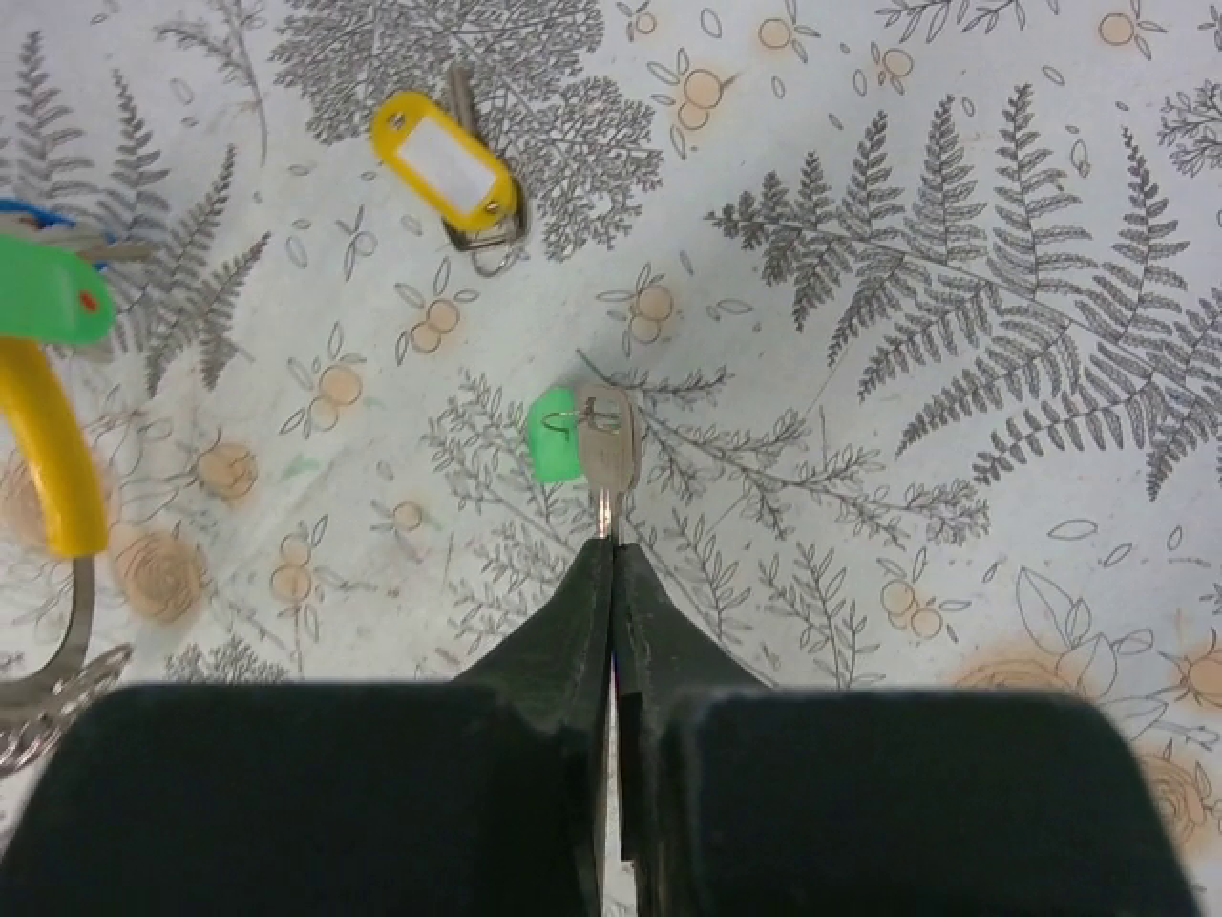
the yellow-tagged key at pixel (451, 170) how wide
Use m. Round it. About 0.02 m
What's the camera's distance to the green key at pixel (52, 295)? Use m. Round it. About 0.17 m
